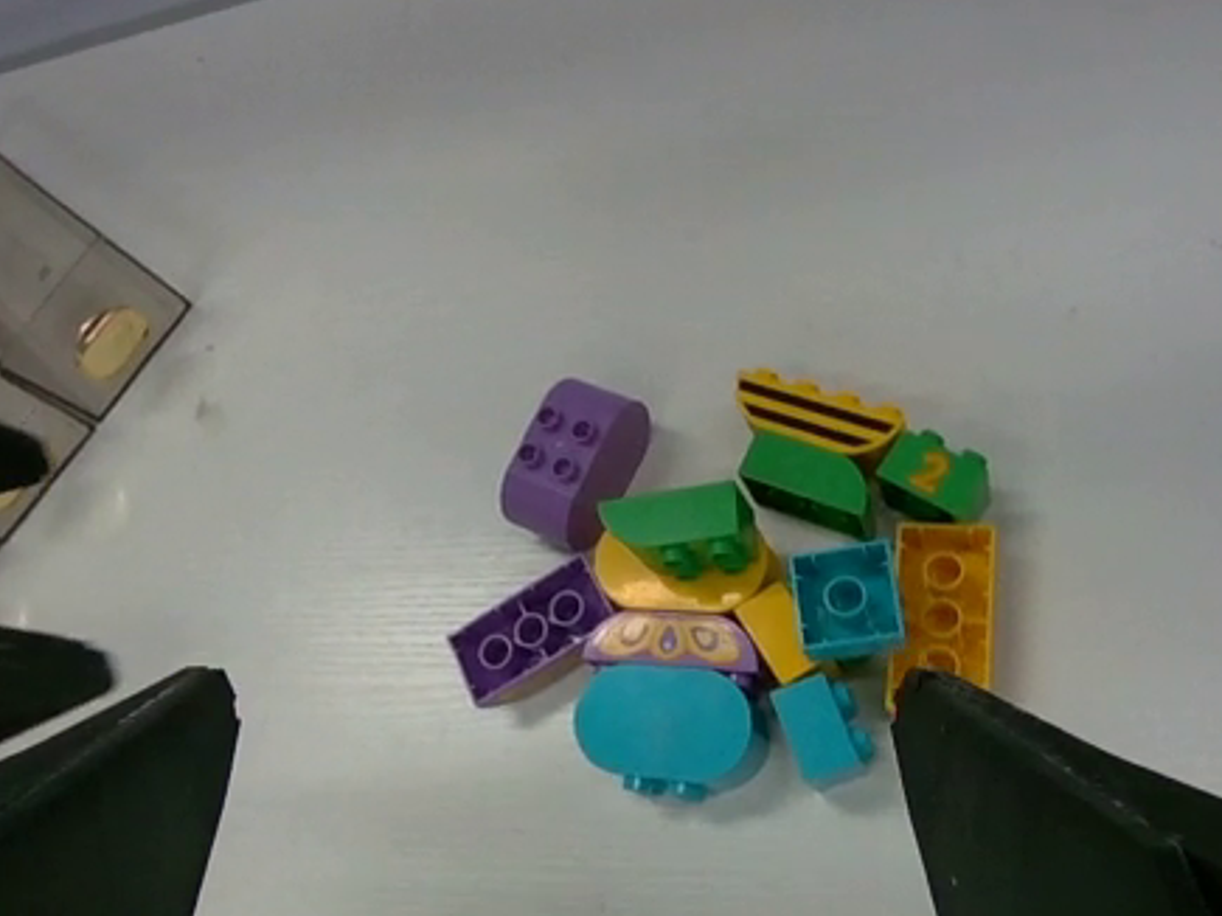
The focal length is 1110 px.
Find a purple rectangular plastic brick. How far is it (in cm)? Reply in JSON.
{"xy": [577, 459], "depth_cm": 41.1}
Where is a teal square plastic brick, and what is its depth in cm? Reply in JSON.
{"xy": [844, 585], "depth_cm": 34.7}
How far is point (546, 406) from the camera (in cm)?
41.8
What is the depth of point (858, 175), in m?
0.446
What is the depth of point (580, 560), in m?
0.414
